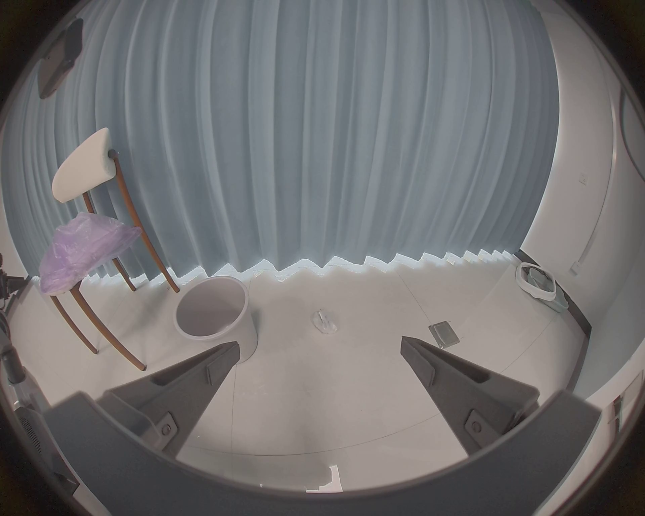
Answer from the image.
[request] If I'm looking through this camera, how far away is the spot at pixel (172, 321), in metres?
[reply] 0.574 metres
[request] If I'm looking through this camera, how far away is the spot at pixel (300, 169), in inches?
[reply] 25.2 inches
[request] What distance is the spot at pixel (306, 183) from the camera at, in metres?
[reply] 0.674 metres
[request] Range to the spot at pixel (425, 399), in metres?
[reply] 0.388 metres
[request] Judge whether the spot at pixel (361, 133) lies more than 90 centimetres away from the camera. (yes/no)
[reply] No
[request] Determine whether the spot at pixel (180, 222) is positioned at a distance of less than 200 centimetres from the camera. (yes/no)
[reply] Yes
